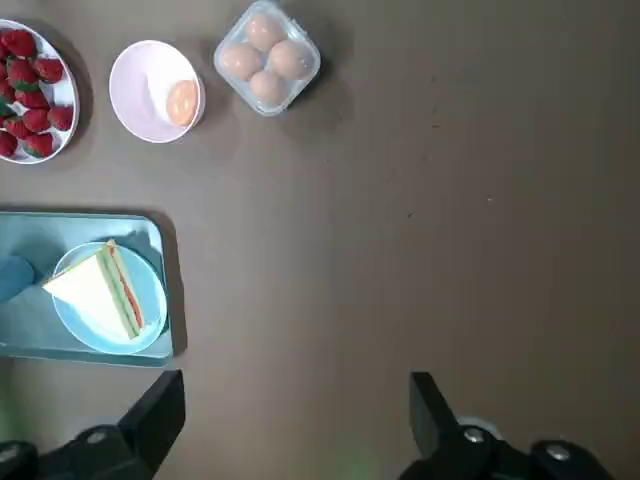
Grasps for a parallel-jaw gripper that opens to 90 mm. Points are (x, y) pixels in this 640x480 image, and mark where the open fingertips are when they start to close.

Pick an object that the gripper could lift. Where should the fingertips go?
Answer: [[153, 91], [214, 110]]

